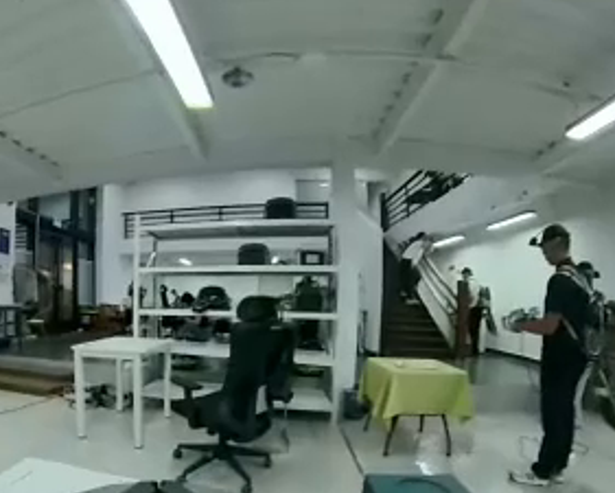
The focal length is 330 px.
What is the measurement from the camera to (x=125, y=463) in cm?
162.4

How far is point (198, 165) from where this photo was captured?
12.253 feet

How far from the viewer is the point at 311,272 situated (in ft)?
10.684

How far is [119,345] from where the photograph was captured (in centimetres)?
220.7

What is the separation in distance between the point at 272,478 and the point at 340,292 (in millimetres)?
1955

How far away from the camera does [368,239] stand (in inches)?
227.04

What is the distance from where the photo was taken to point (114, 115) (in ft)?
9.059

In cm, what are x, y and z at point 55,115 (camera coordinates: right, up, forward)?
(-216.5, 138.4, 247.5)

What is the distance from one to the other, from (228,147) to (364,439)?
10.640 feet

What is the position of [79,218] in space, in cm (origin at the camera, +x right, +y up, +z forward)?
(-352.4, 63.0, 450.4)

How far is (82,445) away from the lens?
67.15 inches

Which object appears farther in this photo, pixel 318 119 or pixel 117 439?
pixel 318 119

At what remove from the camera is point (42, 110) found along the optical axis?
234.2cm

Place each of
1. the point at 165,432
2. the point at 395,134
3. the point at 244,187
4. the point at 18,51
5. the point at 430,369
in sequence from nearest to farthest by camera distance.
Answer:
the point at 18,51 → the point at 165,432 → the point at 430,369 → the point at 395,134 → the point at 244,187

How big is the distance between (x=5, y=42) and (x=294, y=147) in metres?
2.887

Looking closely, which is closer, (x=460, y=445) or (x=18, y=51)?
(x=18, y=51)

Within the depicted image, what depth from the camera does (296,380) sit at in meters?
3.600

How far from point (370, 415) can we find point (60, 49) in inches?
159.48

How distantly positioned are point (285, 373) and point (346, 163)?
2420mm

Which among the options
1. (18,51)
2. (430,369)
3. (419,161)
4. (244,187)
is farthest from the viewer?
(244,187)

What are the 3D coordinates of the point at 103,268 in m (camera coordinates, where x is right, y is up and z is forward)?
(-3.138, -0.235, 4.546)

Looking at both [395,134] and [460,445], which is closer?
[460,445]

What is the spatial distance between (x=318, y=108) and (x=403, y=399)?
8.479ft
